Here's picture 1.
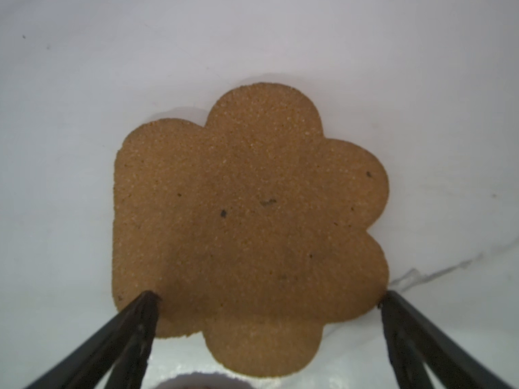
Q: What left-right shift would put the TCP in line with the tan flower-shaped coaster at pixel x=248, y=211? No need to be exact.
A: Left: 0.01 metres.
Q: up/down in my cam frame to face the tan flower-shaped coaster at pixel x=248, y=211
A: Up.
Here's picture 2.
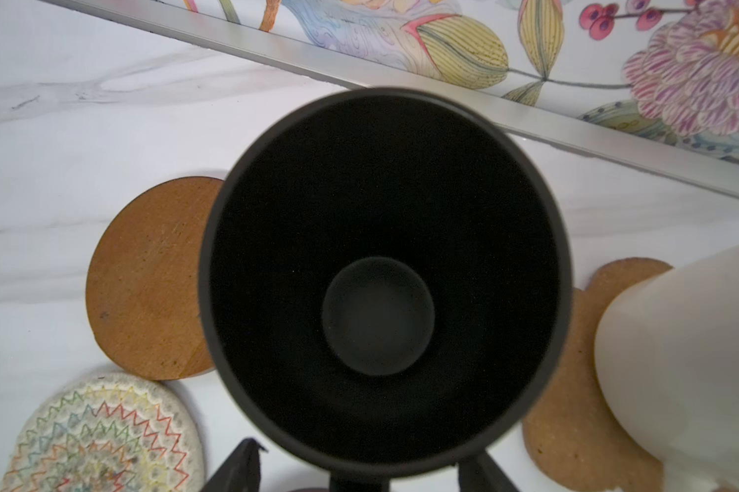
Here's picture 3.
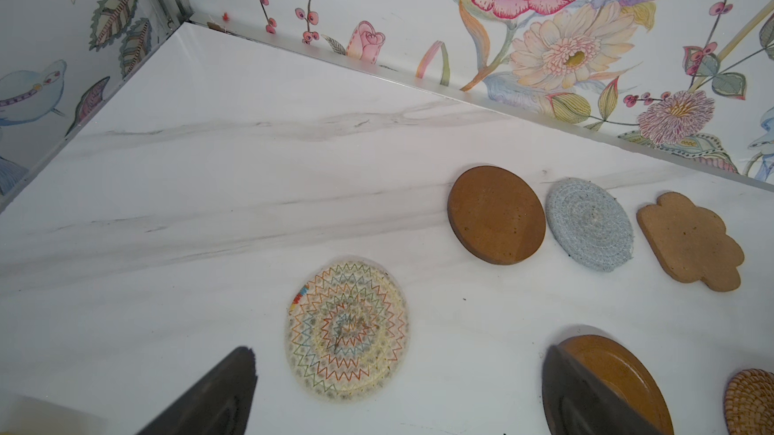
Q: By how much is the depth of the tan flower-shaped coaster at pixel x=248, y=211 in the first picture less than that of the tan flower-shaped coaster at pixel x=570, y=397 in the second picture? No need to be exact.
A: 0.06 metres.
